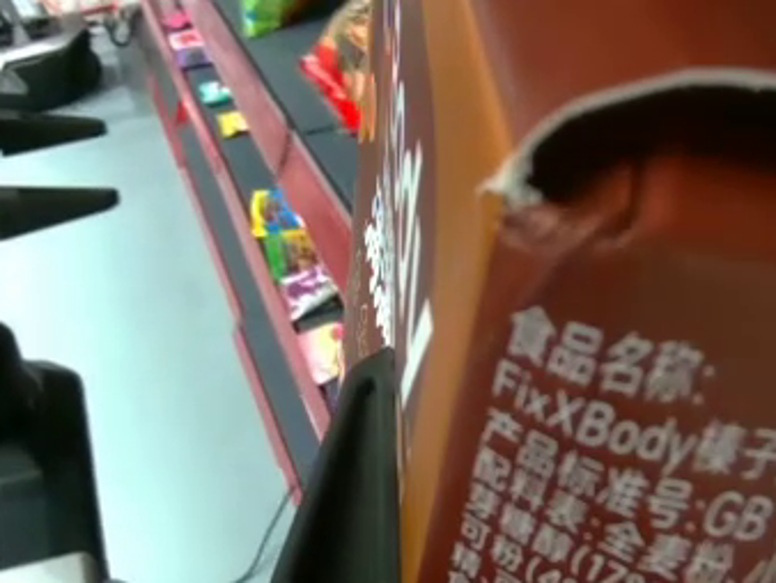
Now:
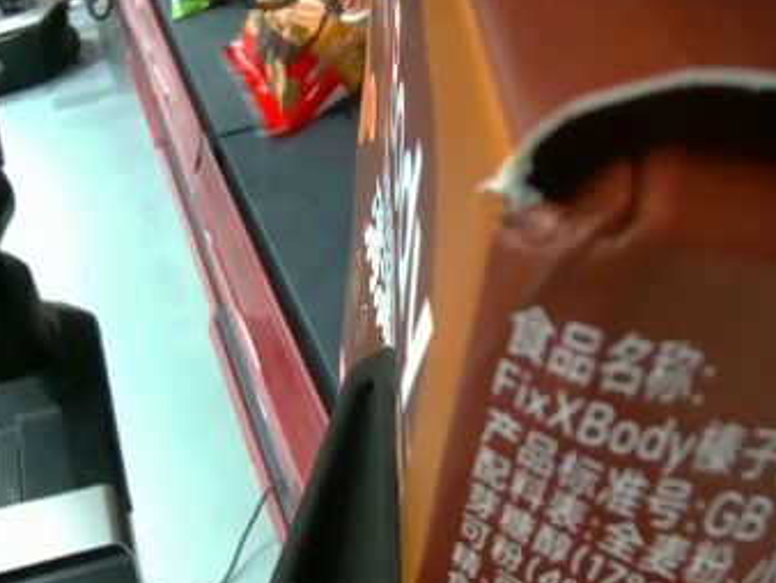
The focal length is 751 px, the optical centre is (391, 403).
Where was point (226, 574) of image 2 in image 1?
[251, 565]
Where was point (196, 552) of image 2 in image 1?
[218, 545]
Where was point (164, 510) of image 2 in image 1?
[190, 505]
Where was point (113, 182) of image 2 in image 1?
[136, 199]
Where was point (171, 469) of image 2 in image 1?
[196, 467]
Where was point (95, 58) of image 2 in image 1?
[115, 83]
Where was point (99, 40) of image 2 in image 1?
[119, 66]
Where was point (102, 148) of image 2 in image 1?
[124, 167]
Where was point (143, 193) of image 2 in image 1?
[165, 210]
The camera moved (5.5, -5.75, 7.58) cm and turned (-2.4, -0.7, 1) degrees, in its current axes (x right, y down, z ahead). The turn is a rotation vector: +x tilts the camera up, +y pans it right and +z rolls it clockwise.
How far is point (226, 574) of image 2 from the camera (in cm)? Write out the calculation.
Same point in image 1: (251, 565)
Lens distortion: small
Corrected for the turn = (251, 565) rotated by (2.4, 0.7, -1) degrees = (264, 534)
Disparity in y = 534 - 574 = -40 px
Pixels from centre = 534 - 403 = 131 px
Depth = (focal length × move down - pixels from centre × move ahead) / disparity = (751 × (-5.75) - 131 × 7.58) / (-40) = (-4318.25 - 992.98) / (-40) = -5311.23 / (-40) = 132.8 cm
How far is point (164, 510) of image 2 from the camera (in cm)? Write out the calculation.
Same point in image 1: (190, 505)
Lens distortion: small
Corrected for the turn = (190, 505) rotated by (2.4, 0.7, -1) degrees = (202, 476)
Disparity in x = 202 - 164 = 38 px
Pixels from centre = 202 - 391 = -189 px
Depth = (focal length × move right - pixels from centre × move ahead) / disparity = (751 × 5.5 - (-189) × 7.58) / 38 = (4130.5 - (-1432.62)) / 38 = 5563.12 / 38 = 146.4 cm
